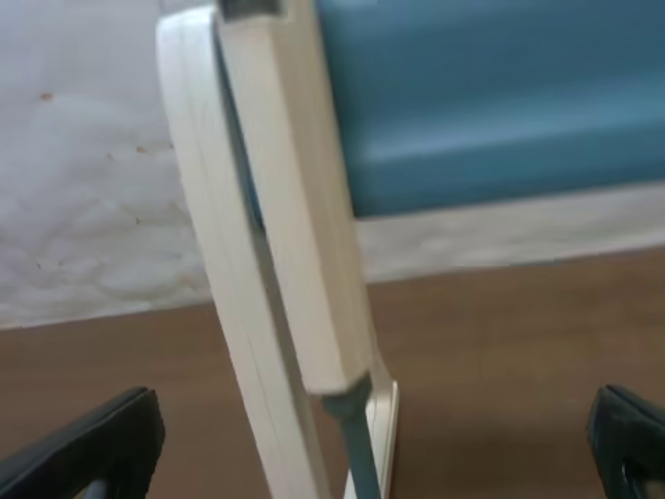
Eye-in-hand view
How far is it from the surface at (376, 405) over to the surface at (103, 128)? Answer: About 37.3 cm, straight-line.
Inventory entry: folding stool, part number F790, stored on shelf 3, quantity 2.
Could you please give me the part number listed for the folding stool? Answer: The part number listed for the folding stool is F790.
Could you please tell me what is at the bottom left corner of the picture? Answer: It is a dark finger that appears to belong to the gripper.
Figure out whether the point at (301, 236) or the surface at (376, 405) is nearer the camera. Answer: The point at (301, 236) is closer to the camera.
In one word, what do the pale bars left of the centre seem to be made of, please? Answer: Wood
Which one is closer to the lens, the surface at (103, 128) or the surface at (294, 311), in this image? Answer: The surface at (294, 311) is the nearer one.
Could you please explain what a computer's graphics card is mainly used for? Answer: A graphics card is mainly used to produce the images shown on a computer's screen.
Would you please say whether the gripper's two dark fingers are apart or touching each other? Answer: Spread apart
